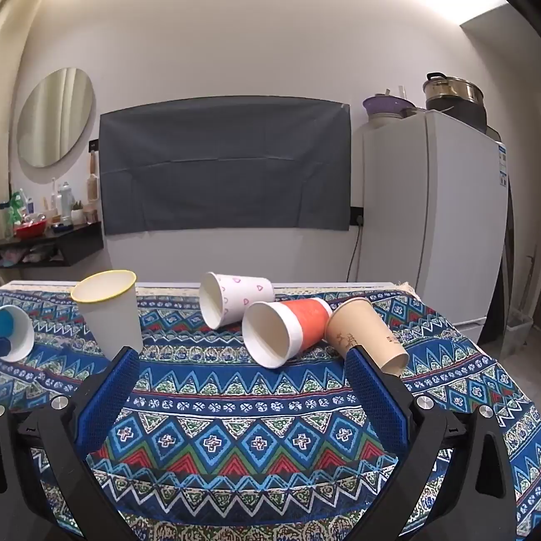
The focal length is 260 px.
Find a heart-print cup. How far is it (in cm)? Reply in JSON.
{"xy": [224, 295], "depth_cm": 31.2}
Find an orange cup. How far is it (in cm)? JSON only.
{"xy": [284, 322], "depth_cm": 23.2}
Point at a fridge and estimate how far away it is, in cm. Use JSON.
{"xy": [435, 175], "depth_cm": 53.9}
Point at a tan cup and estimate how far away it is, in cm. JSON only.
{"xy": [354, 323], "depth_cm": 24.0}
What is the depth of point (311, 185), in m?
1.026
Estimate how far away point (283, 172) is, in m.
1.008
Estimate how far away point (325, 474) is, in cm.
13.7
